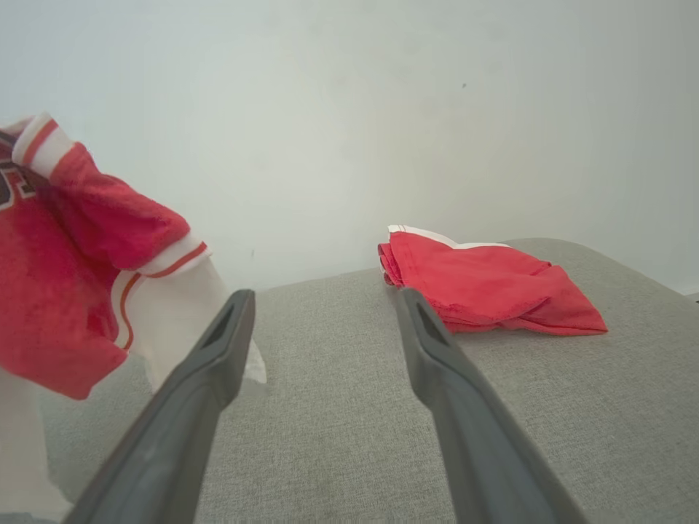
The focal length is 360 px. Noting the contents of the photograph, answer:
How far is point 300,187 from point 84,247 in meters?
0.407

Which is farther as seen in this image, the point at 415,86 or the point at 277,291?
the point at 415,86

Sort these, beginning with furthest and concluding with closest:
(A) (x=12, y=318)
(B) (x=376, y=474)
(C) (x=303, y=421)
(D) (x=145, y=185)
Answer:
(D) (x=145, y=185)
(C) (x=303, y=421)
(B) (x=376, y=474)
(A) (x=12, y=318)

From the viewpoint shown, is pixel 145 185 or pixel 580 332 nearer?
pixel 580 332

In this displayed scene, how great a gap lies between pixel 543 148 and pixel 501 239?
15.2cm

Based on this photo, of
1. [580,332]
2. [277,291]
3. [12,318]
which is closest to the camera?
[12,318]

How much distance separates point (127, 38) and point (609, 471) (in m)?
0.653

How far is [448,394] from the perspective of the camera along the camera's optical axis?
7.3 cm

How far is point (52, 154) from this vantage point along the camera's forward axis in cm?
14.2

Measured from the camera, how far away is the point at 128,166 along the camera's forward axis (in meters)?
0.516

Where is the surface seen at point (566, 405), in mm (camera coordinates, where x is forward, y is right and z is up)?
(216, 136, -90)

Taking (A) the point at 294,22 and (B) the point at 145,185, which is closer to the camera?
(A) the point at 294,22

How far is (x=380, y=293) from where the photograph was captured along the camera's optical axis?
14.78 inches

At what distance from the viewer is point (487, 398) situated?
2.76 inches

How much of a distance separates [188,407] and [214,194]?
0.524 m

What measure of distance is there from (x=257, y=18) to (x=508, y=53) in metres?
0.344

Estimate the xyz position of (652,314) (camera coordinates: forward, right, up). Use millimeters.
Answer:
(289, 250, -43)

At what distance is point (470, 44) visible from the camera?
19.86 inches

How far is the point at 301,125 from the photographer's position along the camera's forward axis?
1.711 ft

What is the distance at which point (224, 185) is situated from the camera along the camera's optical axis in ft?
1.773

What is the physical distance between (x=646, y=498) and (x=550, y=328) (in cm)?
12.8

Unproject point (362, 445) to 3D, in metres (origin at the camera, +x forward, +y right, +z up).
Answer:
(0.208, 0.008, -0.112)

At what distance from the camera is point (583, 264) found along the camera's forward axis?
39.4 centimetres
